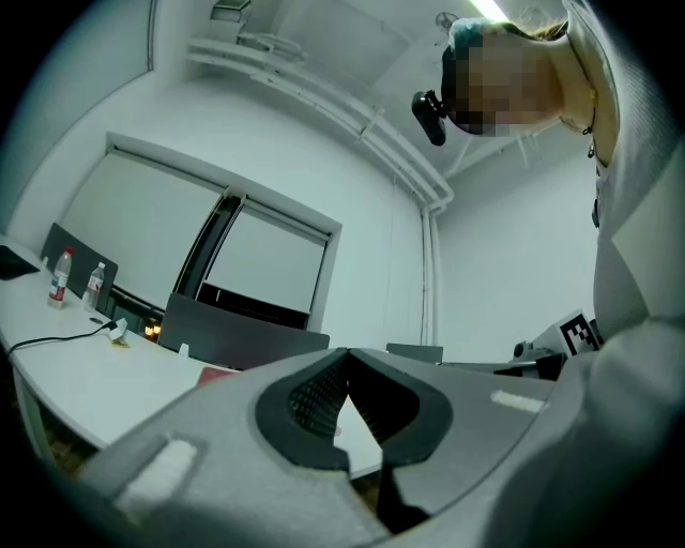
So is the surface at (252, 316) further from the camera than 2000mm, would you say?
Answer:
No.
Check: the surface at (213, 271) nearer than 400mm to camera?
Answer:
No.
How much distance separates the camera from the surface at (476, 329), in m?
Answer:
Approximately 1.202m.
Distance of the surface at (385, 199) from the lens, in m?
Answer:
Approximately 1.540m.
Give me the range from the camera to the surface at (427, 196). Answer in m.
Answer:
Approximately 1.790m.
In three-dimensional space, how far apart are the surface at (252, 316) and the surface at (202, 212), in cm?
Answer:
Approximately 71.7cm.
